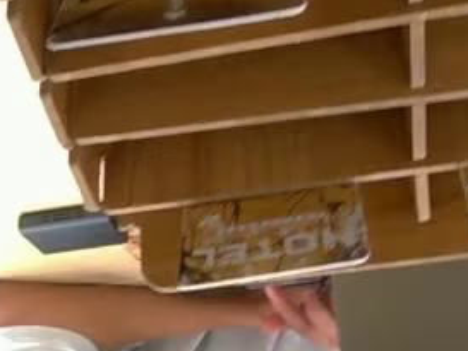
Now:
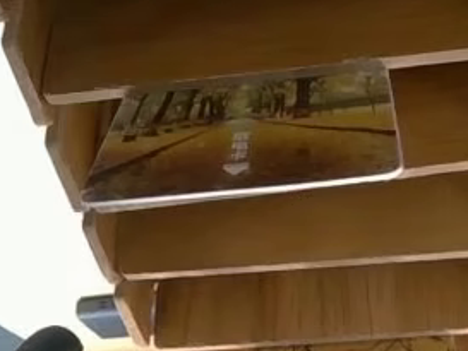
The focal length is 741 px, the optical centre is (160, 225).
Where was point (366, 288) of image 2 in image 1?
[284, 147]
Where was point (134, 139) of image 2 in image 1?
[88, 0]
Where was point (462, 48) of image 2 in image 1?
out of view
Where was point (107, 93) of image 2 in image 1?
out of view
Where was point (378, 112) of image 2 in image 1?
out of view
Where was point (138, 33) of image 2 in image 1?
out of view
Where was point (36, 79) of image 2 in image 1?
out of view
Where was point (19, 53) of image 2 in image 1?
out of view
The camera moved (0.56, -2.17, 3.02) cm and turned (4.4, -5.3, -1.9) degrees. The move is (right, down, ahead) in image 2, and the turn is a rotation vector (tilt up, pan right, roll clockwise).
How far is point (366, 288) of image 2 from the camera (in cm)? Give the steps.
Same point in image 1: (284, 147)
Lens distortion: small
Corrected for the turn = (284, 147) rotated by (-4.4, 5.3, 1.9) degrees = (357, 209)
Parallax in y = 209 - 288 = -79 px
Pixels from centre = 209 - 225 = -16 px
Depth = (focal length × move down - pixels from centre × move ahead) / parallax = (741 × (-2.17) - (-16) × 3.02) / (-79) = (-1607.97 - (-48.32)) / (-79) = -1559.65 / (-79) = 19.7 cm
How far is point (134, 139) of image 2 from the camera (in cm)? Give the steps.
Same point in image 1: (88, 0)
Lens distortion: small
Corrected for the turn = (88, 0) rotated by (-4.4, 5.3, 1.9) degrees = (164, 61)
Parallax in y = 61 - 139 = -78 px
Pixels from centre = 61 - 225 = -164 px
Depth = (focal length × move down - pixels from centre × move ahead) / parallax = (741 × (-2.17) - (-164) × 3.02) / (-78) = (-1607.97 - (-495.28)) / (-78) = -1112.69 / (-78) = 14.3 cm
